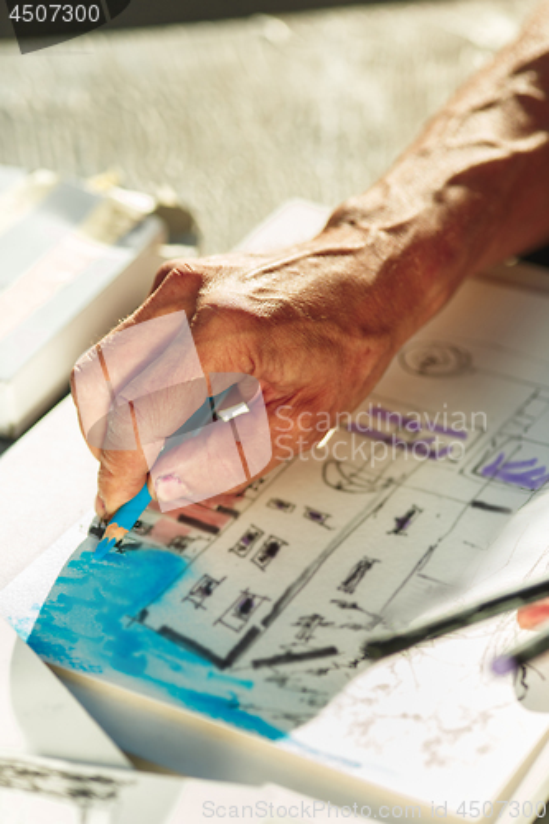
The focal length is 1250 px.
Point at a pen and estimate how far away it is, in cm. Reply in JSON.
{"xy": [180, 434], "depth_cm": 47.5}
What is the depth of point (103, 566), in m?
0.468
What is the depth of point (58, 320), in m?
0.555
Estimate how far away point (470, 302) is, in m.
0.614
